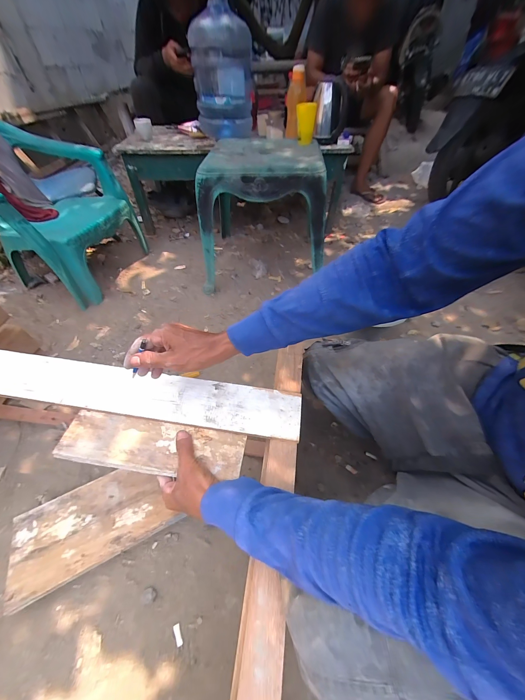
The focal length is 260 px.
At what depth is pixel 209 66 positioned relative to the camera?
0.975 meters

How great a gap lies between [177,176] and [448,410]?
4.326 ft

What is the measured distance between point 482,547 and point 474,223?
0.281 metres

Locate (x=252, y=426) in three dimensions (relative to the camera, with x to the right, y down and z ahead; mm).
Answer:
(-17, 129, 445)

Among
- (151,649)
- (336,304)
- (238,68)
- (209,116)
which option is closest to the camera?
(336,304)

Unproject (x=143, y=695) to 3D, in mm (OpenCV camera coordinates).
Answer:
(-199, 579, 444)

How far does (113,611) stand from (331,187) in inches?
63.41

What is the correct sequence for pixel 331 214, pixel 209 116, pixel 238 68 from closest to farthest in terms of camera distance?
pixel 238 68 < pixel 209 116 < pixel 331 214

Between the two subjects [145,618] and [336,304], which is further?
[145,618]

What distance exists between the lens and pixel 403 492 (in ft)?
1.297

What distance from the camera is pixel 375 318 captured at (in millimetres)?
354

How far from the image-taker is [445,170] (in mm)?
1295

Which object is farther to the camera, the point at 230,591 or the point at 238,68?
the point at 238,68

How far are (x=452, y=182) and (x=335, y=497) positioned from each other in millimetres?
1624

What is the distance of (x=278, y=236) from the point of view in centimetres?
136.0

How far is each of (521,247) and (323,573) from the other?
364 mm

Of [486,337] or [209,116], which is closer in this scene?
[486,337]

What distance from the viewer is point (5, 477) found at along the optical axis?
0.650 meters

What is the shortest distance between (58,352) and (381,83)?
1.807 metres

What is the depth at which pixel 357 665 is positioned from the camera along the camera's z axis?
9.52 inches

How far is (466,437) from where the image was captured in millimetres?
395

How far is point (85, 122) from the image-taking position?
1.707m

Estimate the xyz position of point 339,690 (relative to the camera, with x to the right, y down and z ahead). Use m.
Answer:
(0.070, 0.308, 0.239)
